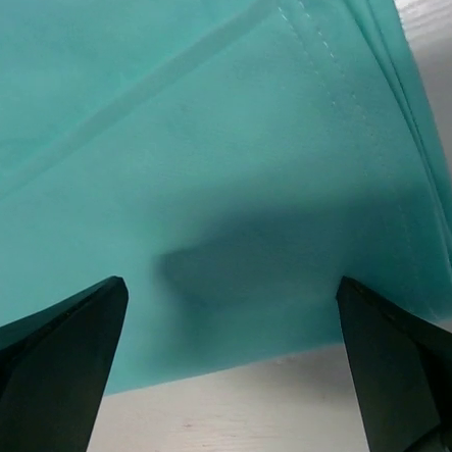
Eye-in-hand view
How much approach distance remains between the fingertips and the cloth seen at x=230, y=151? around 0.031 m
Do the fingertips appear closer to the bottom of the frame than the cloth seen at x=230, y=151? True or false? true
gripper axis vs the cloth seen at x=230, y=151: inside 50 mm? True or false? true
